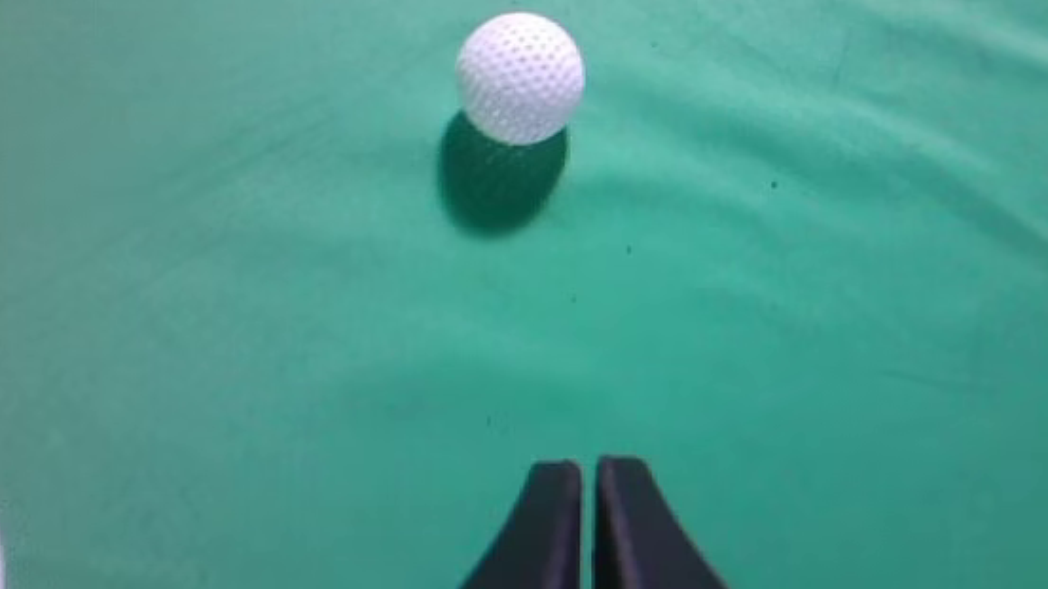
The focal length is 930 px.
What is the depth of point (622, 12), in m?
0.322
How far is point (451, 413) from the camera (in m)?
0.282
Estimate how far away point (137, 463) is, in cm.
27.5
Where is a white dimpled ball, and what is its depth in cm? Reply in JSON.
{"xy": [520, 63], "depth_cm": 27.2}
